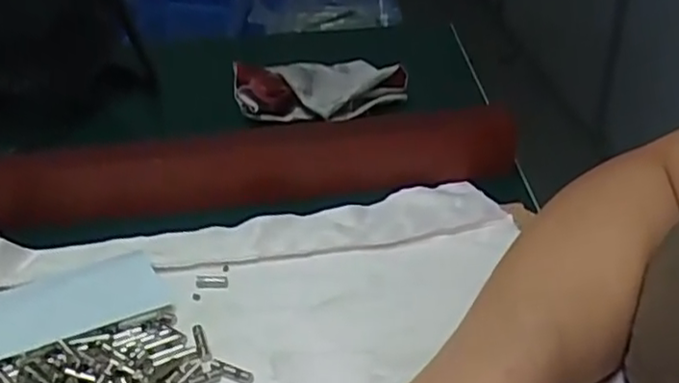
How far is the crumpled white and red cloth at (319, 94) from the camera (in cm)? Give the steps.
Edge pixels: (233, 92), (405, 89)
Physical size ≈ 13.2 cm
Apparent size = √((405 - 233)² + (92 - 89)²) = 172 px
Focal length ≈ 680 px
Distance from the camera = focal length × physical size / apparent size = 680 × 13.2 / 172 = 52.2 cm
